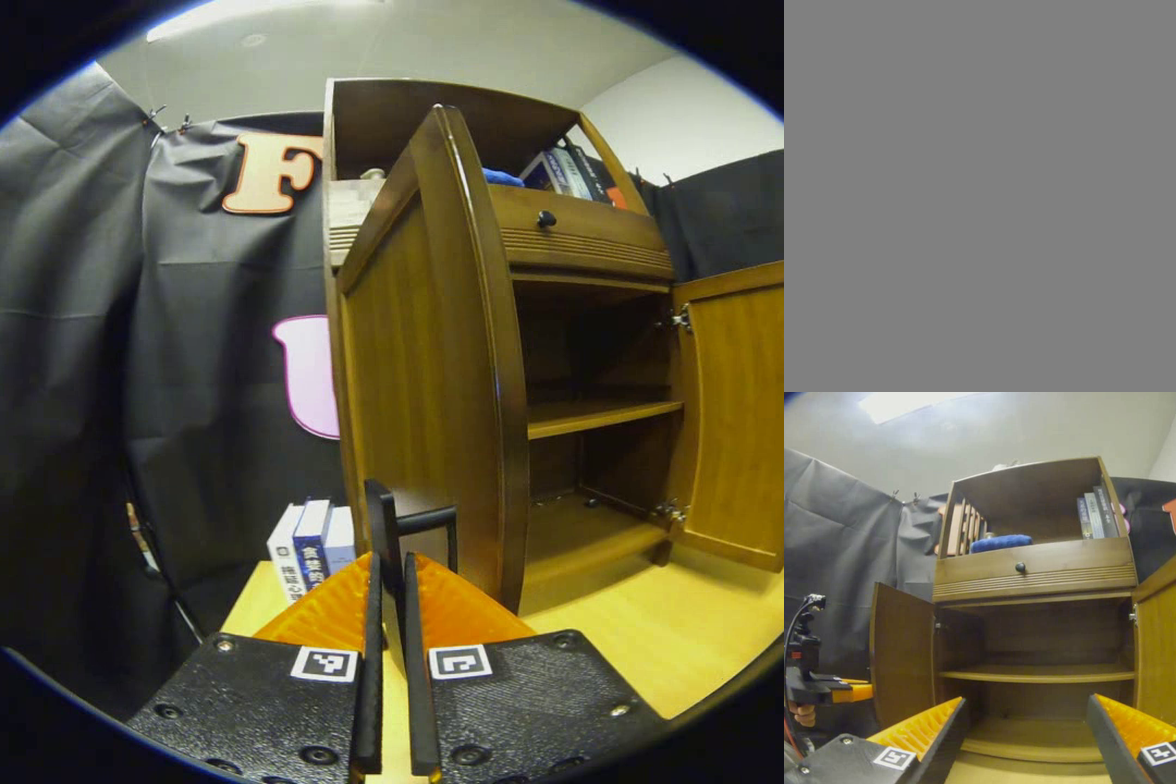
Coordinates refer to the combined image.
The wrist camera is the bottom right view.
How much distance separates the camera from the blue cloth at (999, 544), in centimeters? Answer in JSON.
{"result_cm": 70.3}
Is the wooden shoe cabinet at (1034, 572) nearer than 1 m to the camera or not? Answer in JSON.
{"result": true}
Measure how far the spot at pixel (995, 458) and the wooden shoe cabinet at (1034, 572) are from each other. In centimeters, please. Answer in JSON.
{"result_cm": 241.3}
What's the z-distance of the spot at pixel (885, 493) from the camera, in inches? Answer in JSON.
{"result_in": 48.4}
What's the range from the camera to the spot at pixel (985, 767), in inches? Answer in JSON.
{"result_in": 20.8}
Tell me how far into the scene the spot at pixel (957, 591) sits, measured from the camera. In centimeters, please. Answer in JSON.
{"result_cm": 67.9}
